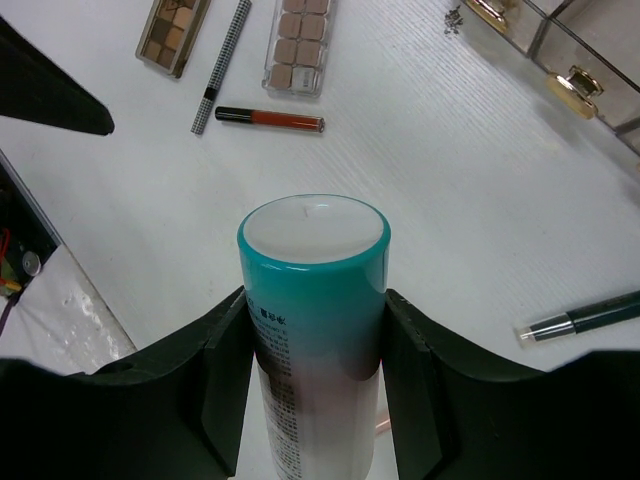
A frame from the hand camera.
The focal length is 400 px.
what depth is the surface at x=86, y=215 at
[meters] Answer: About 0.441 m from the camera.
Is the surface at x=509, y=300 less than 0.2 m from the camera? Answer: no
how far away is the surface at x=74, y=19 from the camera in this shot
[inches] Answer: Looks like 16.7 in.
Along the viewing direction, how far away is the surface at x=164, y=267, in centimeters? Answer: Maybe 40.9 cm.
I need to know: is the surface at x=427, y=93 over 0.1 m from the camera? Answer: yes
